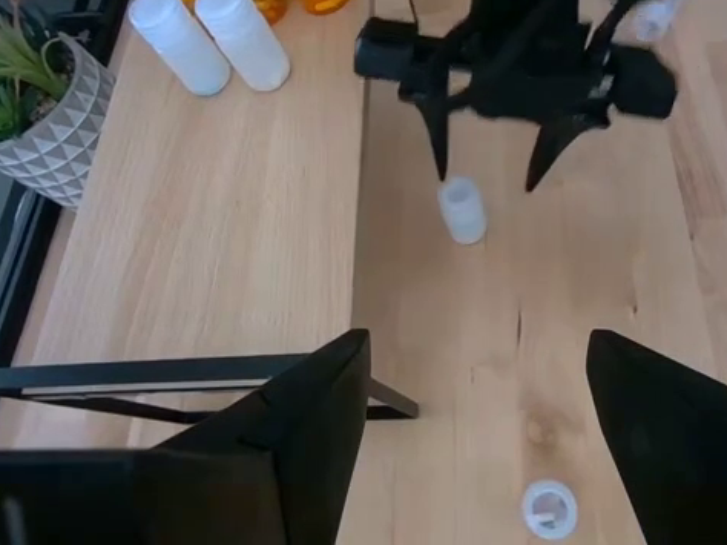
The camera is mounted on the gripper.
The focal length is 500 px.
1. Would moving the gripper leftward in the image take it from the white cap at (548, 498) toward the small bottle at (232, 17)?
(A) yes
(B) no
(A) yes
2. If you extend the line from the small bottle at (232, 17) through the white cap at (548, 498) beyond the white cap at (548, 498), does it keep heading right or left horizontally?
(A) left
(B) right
(B) right
